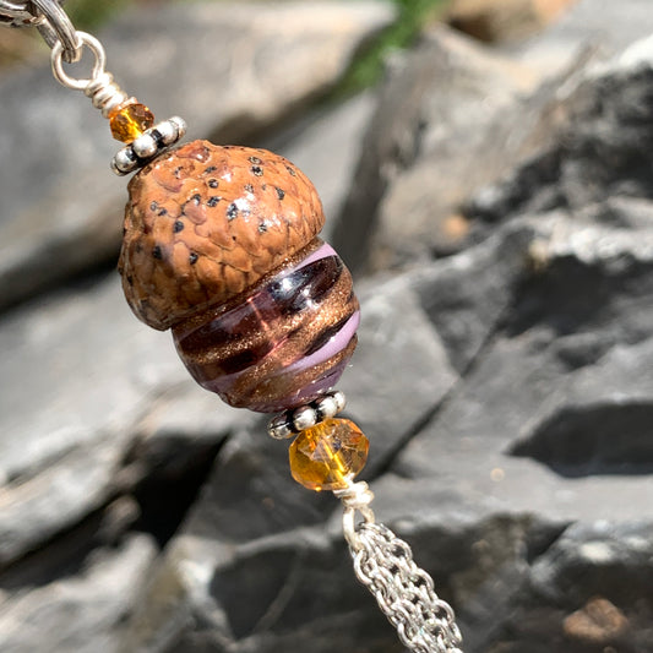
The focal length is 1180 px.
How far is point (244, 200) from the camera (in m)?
0.108
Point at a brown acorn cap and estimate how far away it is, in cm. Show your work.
Location: (210, 227)
Endpoints: (124, 283), (303, 173)
Apparent span = sqrt((303 - 124)^2 + (283 - 173)^2) = 210 px
True span: about 1.9 cm
Distance from the camera = focal length * true span / apparent span = 1180 * 1.9 / 210 = 10.7 cm
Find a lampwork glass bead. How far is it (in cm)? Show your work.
Location: (276, 335)
Endpoints: (197, 381), (352, 290)
Apparent span = sqrt((352 - 197)^2 + (381 - 290)^2) = 180 px
True span: about 1.7 cm
Distance from the camera = focal length * true span / apparent span = 1180 * 1.7 / 180 = 11.1 cm
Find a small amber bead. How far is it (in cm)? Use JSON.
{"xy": [328, 455], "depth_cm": 11.5}
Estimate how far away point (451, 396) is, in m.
0.147
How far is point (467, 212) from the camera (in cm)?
15.7
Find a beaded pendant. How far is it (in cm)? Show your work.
Location: (252, 305)
Endpoints: (52, 1), (449, 648)
Apparent span = sqrt((449 - 52)^2 + (648 - 1)^2) = 759 px
True span: about 7.0 cm
Distance from the camera = focal length * true span / apparent span = 1180 * 7.0 / 759 = 10.9 cm
